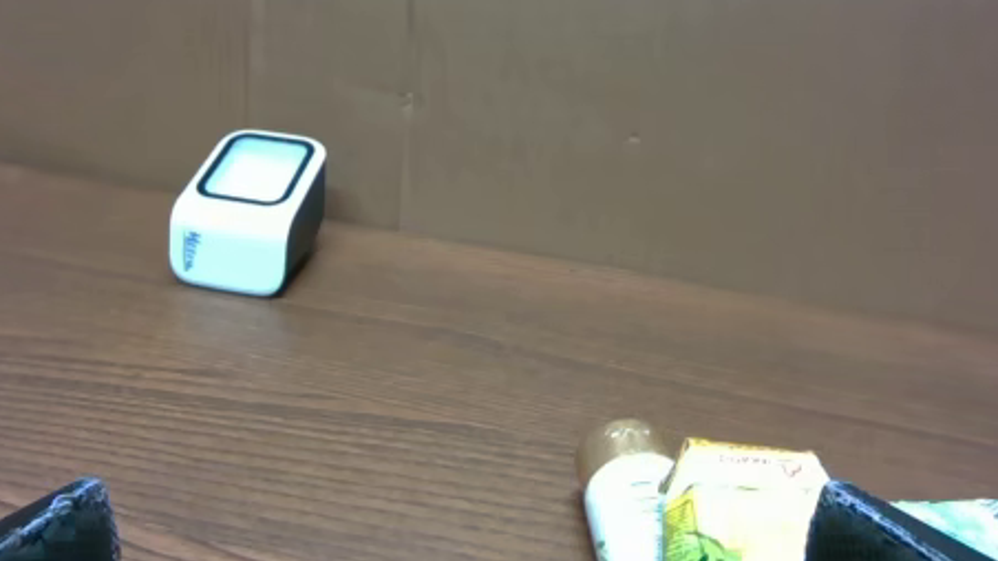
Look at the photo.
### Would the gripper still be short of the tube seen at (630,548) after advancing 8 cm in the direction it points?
Yes.

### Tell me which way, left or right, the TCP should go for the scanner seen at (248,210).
Left, no doubt.

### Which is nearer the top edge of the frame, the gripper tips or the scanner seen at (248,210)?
The scanner seen at (248,210) is closer to the top edge than the gripper tips.

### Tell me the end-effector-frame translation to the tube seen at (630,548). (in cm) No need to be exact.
Shift 7 cm right, 16 cm down and 14 cm forward.

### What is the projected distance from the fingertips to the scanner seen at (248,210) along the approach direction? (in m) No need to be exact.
About 0.40 m.

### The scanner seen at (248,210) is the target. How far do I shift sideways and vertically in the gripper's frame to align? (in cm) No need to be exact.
Go 15 cm left and 11 cm down.

